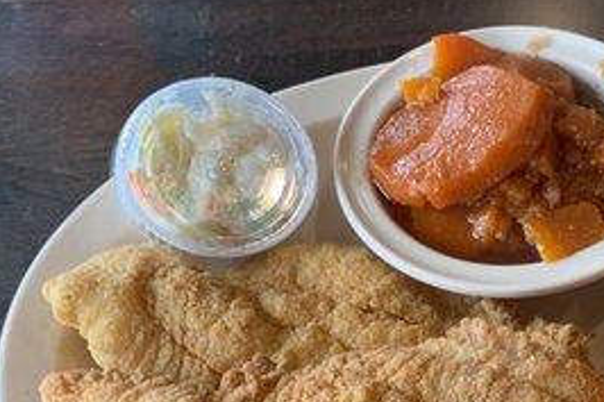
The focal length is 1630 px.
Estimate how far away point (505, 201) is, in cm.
48.3
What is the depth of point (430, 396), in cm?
43.5
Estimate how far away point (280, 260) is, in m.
0.488
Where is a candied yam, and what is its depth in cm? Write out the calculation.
Position in the image: (462, 139)
Edges: (375, 182), (548, 91)
Size in the image = √((548 − 375)² + (182 − 91)²) = 195 px
Real size ≈ 5.8 cm
Depth = focal length × real size / size in the image = 1630 × 5.8 / 195 = 48.5 cm
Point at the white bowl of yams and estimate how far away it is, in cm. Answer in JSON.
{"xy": [525, 273], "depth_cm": 47.5}
